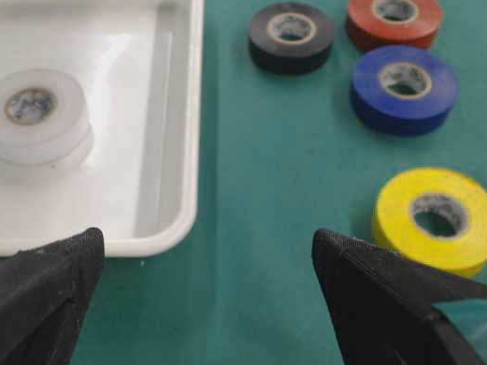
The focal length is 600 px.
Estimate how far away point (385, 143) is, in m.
0.42
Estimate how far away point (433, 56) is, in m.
0.44
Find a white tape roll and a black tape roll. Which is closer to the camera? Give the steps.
White tape roll: at (33, 114), depth ≈ 42.4 cm
Black tape roll: at (291, 33), depth ≈ 47.2 cm
Compare the depths: 42.4 < 47.2
Closer to the camera: white tape roll
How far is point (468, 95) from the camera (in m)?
0.44
